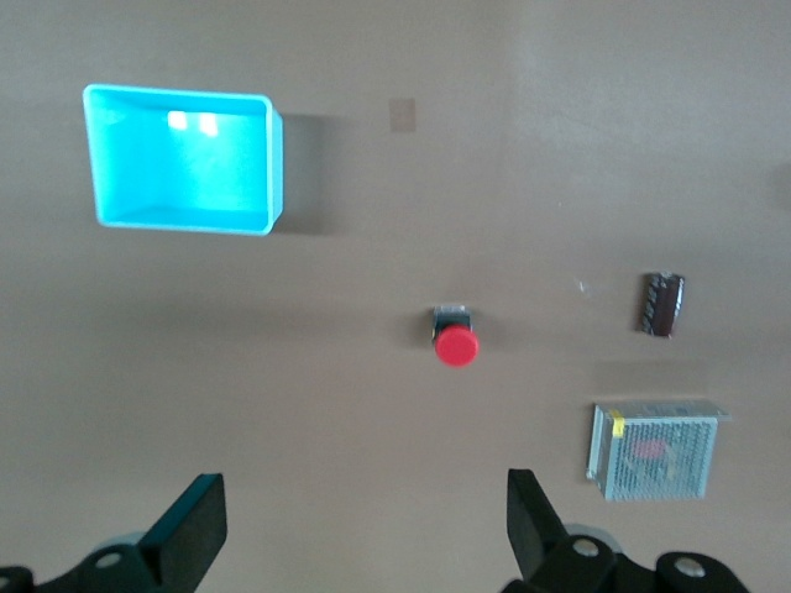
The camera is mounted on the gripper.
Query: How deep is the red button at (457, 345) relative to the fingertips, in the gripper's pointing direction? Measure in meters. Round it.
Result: Roughly 0.26 meters.
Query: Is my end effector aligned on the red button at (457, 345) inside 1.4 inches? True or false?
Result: False
